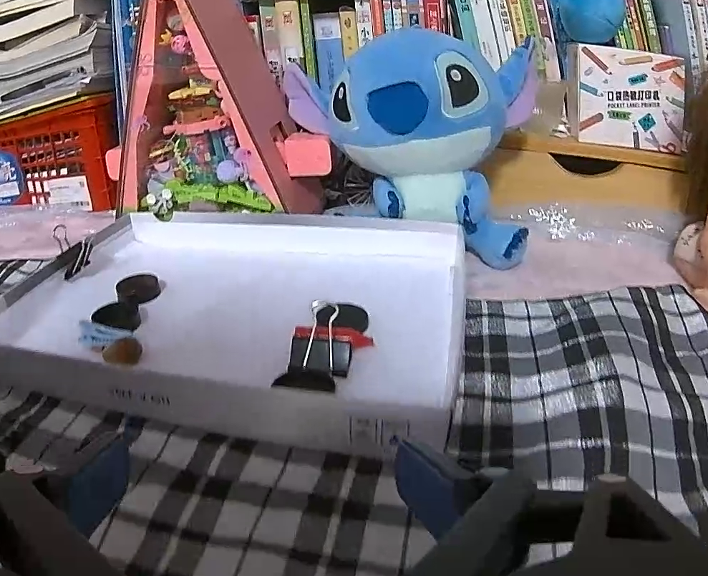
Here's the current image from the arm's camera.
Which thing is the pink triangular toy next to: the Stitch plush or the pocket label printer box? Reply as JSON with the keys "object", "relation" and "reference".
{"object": "pink triangular toy", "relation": "next to", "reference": "Stitch plush"}
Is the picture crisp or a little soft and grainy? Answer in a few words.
A little soft and grainy
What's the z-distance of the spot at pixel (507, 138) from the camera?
About 48.0 centimeters.
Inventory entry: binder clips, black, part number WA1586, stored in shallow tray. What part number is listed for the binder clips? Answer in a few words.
WA1586
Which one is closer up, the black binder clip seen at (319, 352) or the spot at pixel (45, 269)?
The nearer one is the black binder clip seen at (319, 352).
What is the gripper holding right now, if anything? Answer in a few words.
Nothing
